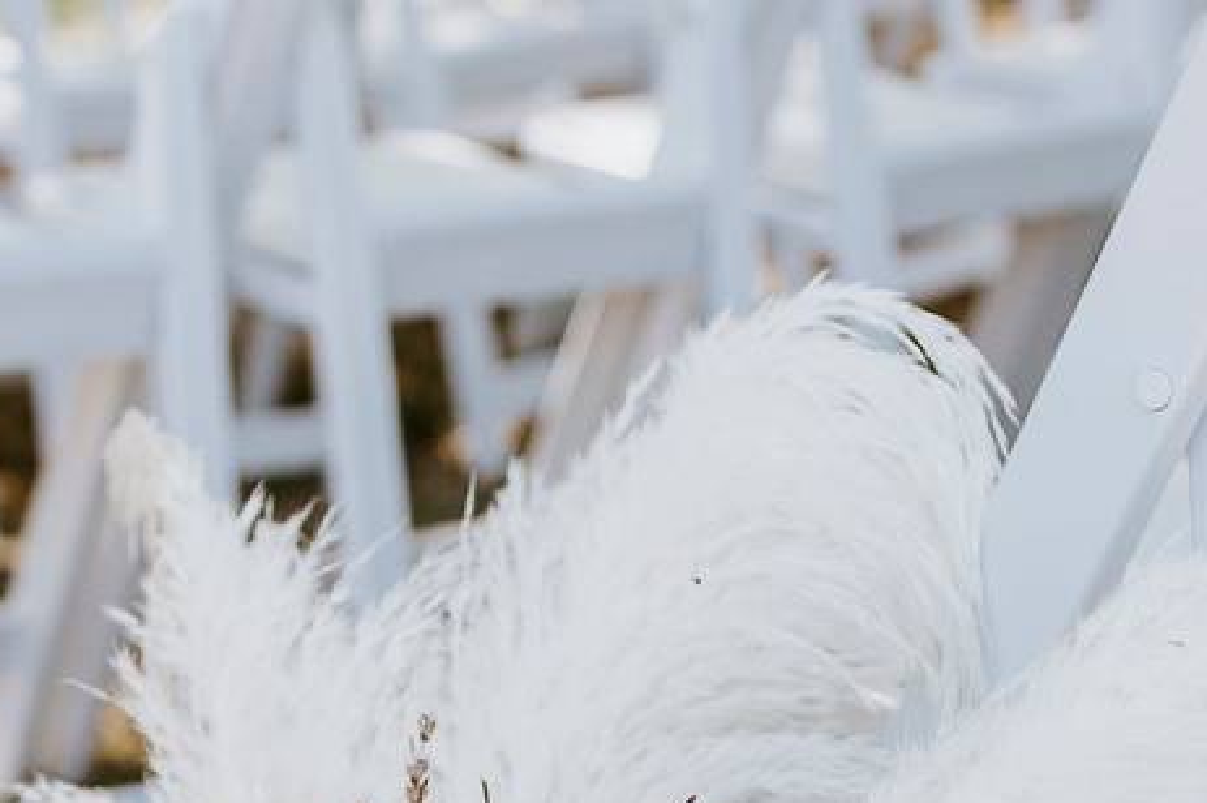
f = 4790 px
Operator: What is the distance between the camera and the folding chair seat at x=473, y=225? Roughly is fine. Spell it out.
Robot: three hundred forty-one centimetres
